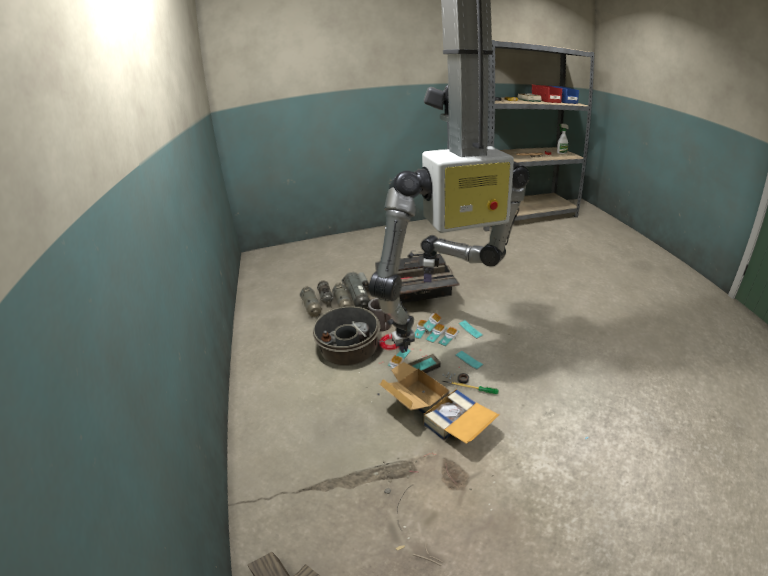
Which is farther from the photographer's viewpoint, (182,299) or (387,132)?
(387,132)

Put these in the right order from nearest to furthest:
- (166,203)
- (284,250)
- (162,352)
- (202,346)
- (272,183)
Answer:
(162,352)
(166,203)
(202,346)
(272,183)
(284,250)

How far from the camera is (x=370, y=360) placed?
1.92m

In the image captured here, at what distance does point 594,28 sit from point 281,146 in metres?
3.02

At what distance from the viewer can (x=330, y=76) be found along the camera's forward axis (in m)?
2.49

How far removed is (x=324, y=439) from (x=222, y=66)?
244.8cm

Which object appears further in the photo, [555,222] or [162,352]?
[555,222]

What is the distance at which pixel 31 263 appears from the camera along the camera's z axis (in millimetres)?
496

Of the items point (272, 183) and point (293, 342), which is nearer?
point (293, 342)

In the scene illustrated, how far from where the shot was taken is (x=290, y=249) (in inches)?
118.18

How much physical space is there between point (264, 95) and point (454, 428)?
2436mm

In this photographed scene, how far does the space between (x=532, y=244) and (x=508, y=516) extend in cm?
213.8

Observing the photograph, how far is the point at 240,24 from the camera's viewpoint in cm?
211.9

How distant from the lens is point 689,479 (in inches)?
44.10

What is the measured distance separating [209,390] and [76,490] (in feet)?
3.32

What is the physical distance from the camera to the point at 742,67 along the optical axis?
4.875 ft

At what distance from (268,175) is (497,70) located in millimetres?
2021

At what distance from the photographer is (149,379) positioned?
0.93 meters

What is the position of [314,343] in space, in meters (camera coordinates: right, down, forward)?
(-0.372, 0.297, 2.051)

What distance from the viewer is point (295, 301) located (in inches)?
94.24

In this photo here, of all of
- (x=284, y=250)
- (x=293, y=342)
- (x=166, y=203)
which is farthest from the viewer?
(x=284, y=250)

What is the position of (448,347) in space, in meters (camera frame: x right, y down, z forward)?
(0.330, 0.305, 1.961)

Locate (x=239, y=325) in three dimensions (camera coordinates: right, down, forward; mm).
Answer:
(-865, 225, 2217)
